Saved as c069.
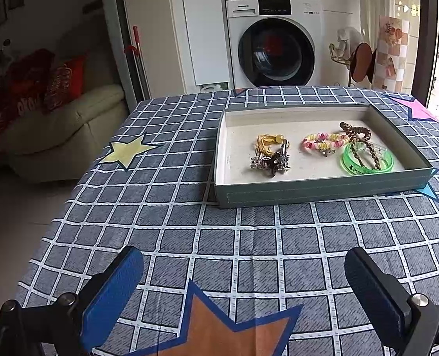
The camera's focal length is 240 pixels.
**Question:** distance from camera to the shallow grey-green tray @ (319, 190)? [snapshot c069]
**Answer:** I'd estimate 26 centimeters.

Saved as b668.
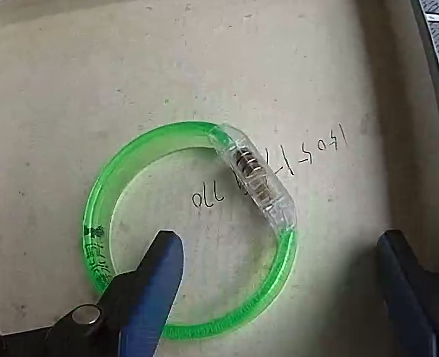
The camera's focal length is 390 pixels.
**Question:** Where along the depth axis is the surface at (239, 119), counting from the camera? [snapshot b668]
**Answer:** Maybe 16 centimeters.

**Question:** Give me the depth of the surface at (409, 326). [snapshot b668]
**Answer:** Maybe 8 centimeters.

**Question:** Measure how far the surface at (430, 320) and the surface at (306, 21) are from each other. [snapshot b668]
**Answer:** I get 15 centimeters.

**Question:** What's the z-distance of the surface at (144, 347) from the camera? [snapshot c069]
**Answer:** Maybe 16 centimeters.

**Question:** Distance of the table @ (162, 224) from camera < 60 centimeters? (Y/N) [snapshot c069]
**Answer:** Y

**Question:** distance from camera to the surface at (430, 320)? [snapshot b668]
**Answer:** 7 centimeters or so.

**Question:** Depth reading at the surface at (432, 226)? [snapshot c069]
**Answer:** About 20 centimeters from the camera.

